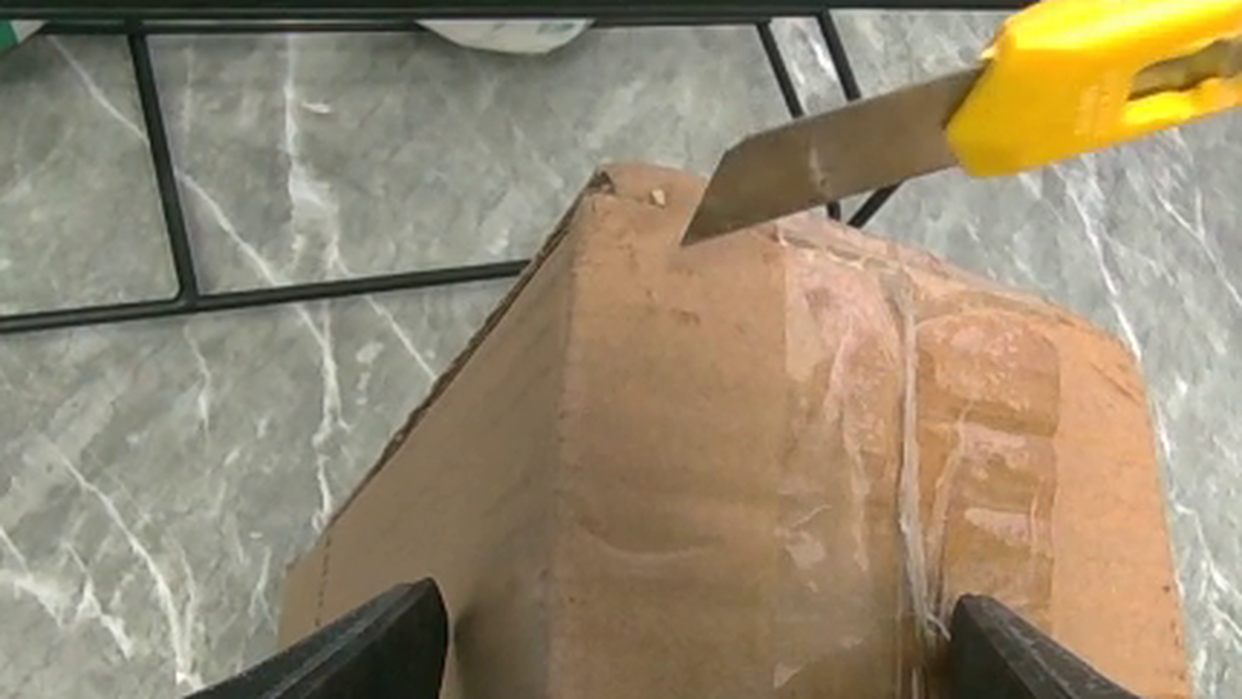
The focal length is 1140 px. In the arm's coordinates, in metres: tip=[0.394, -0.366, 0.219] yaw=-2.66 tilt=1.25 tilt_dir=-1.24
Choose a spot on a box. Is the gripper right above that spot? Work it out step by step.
Box: at (703, 492)
Spot straight below the gripper: (690, 618)
Gap right in the image ≈ -0.007 m
Gap up in the image ≈ 0.010 m
Image right, in the arm's axes = (cos(yaw), sin(yaw)) = (cos(-2.66), sin(-2.66)) = (-0.886, -0.463)
Image up, in the arm's axes = (-sin(yaw), cos(yaw)) = (0.463, -0.886)
Move = gap right × image right + gap up × image up = -0.007 × (-0.886, -0.463) + 0.010 × (0.463, -0.886) = (0.011, -0.006) m
New position = tip + move = (0.394, -0.366) + (0.011, -0.006) = (0.405, -0.372) m
Length of the move = √(0.011² + (-0.006)²) = 0.013 m
Lined up (within 0.02 m)? 0.013 < 0.02, so yes
